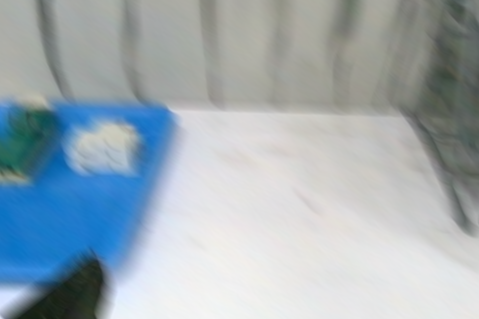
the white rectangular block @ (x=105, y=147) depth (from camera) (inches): 23.4
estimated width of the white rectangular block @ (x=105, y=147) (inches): 3.4
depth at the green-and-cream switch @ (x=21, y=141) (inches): 24.1
